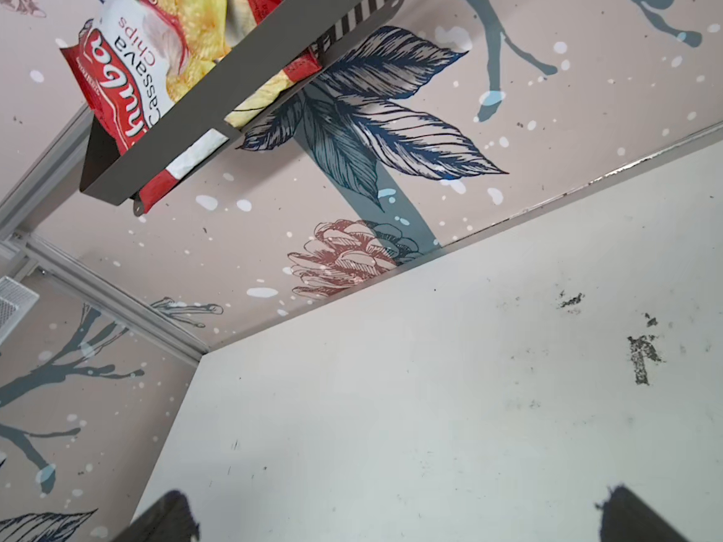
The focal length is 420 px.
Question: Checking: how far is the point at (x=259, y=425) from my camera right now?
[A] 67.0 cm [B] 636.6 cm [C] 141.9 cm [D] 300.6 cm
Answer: [A] 67.0 cm

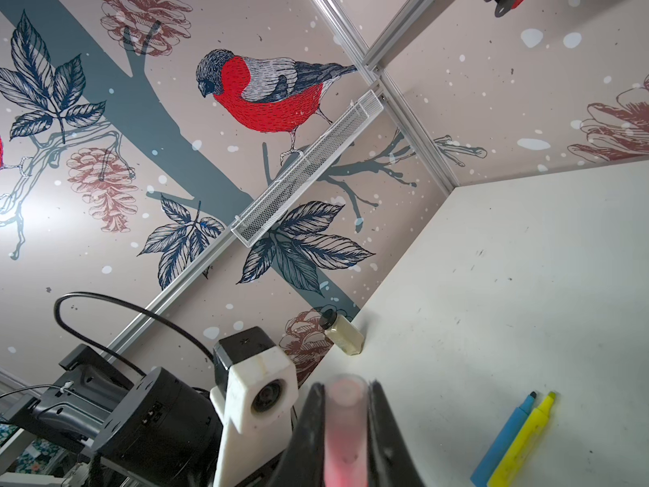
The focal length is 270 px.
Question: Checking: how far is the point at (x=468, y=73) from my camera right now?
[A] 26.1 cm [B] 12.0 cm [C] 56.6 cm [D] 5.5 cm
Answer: [C] 56.6 cm

